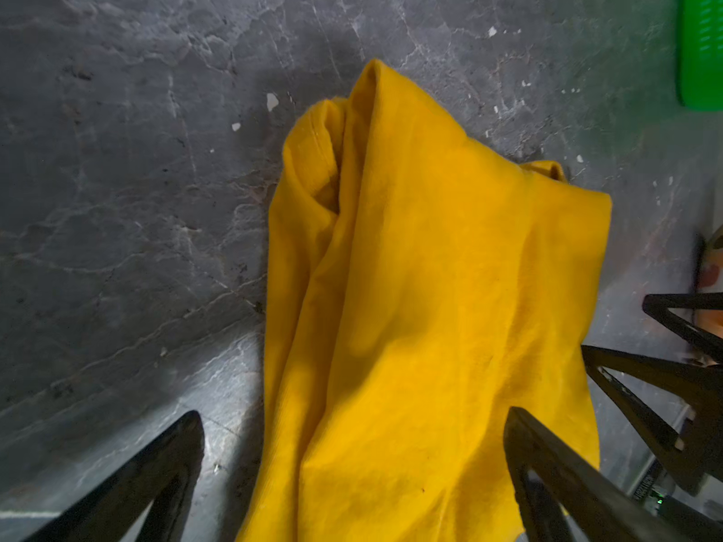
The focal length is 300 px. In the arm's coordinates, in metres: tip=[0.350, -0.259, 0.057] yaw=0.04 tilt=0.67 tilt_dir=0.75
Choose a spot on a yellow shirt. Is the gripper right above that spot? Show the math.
Yellow shirt: pixel (415, 281)
Going straight down, the gripper lands at: (332, 407)
Offset right in the image ~ 0.032 m
Offset up in the image ~ 0.042 m
Image right, in the arm's axes = (cos(yaw), sin(yaw)) = (cos(0.04), sin(0.04)) = (0.999, 0.040)
Image up, in the arm's axes = (-sin(yaw), cos(yaw)) = (-0.040, 0.999)
Move = offset right * image right + offset up * image up = 0.032 * (0.999, 0.040) + 0.042 * (-0.040, 0.999) = (0.030, 0.043) m
Target = tip + move = (0.350, -0.259) + (0.030, 0.043) = (0.380, -0.216) m
Length of the move = sqrt(0.030**2 + 0.043**2) = 0.052 m
Lined up (within 0.02 m)? 0.052 >= 0.02, so no
